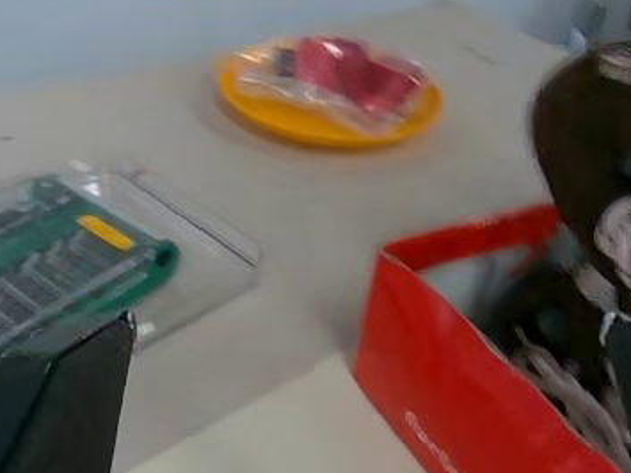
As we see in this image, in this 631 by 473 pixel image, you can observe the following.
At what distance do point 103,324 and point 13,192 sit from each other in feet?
1.171

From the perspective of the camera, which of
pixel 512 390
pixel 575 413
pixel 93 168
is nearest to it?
pixel 512 390

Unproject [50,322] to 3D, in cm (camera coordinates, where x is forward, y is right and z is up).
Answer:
(33.0, -12.6, -4.1)

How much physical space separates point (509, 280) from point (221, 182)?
0.701 feet

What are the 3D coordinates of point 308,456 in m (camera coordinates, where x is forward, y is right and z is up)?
(0.307, -0.003, -0.098)

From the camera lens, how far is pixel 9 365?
0.249 ft

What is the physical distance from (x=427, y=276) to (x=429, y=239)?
21 millimetres

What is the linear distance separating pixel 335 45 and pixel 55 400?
0.545 metres

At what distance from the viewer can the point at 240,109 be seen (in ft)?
1.759

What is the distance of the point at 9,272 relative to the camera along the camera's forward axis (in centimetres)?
34.8

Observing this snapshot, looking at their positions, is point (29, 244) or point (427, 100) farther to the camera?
point (427, 100)

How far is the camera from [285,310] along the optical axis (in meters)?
0.386

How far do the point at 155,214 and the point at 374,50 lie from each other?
26.6cm

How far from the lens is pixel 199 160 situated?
19.78 inches

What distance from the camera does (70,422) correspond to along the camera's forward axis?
0.248 feet

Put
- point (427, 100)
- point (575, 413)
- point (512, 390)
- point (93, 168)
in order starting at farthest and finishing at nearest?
point (427, 100), point (93, 168), point (575, 413), point (512, 390)

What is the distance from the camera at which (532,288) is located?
0.344 metres

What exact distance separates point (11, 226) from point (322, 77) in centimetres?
28.3

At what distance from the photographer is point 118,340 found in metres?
0.099

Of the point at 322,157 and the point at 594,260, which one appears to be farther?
the point at 322,157

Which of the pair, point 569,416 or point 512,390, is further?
point 569,416

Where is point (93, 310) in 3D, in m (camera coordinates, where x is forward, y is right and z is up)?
(0.348, -0.111, -0.037)

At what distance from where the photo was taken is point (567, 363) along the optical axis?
317mm
